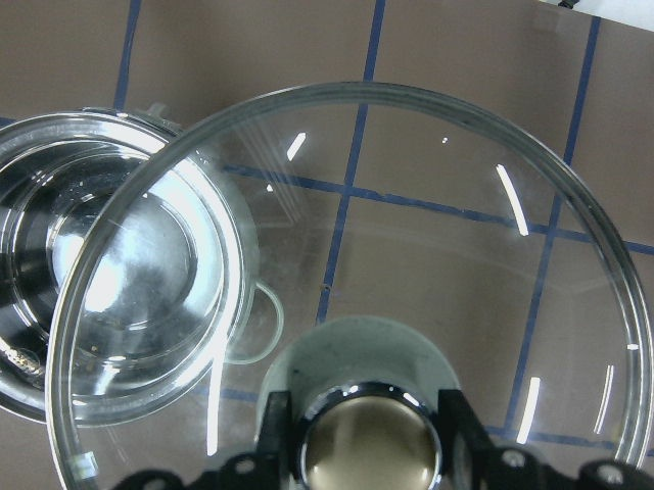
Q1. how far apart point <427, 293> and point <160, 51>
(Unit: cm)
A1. The distance is about 37.4 centimeters.

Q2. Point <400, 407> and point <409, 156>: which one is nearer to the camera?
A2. Point <400, 407> is in front.

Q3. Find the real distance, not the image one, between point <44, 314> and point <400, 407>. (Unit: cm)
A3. About 41.9 centimeters.

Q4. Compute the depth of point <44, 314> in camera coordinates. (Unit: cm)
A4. It's about 43.6 centimeters away.

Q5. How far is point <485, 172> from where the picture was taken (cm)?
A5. I'd estimate 49.3 centimeters.

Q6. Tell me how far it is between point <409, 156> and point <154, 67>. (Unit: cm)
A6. About 27.4 centimeters.

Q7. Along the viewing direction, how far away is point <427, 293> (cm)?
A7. That's 52.1 centimeters.

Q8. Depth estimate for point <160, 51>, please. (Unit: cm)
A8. The depth is 47.0 centimeters.

